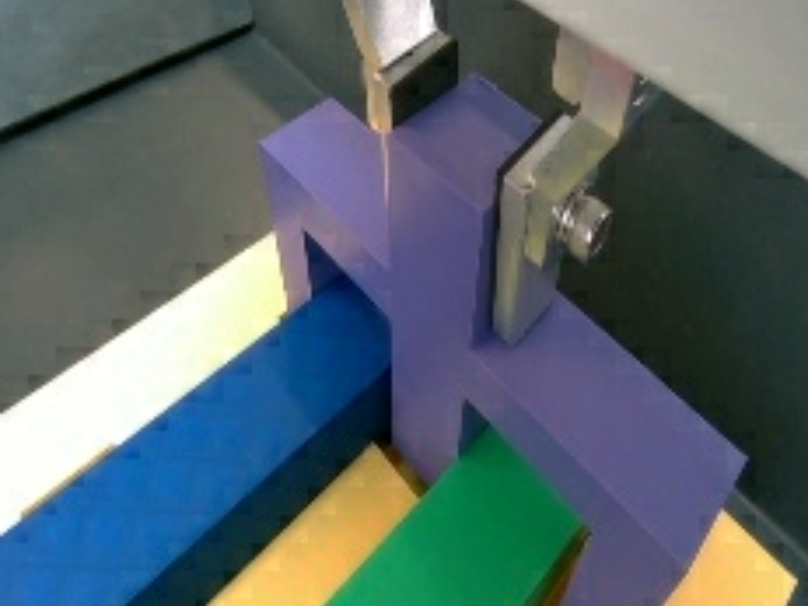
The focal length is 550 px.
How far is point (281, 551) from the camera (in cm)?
17.9
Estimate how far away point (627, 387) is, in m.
0.139
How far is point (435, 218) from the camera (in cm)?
12.8
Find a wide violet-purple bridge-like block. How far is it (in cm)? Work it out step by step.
Location: (407, 215)
Endpoints: (334, 102), (681, 573)
Span in pixels = √((681 - 334)² + (573 - 102)²) = 585 px
Actual span ≈ 15.5 cm
Depth = focal length · actual span / span in pixels = 550 · 15.5 / 585 = 14.6 cm
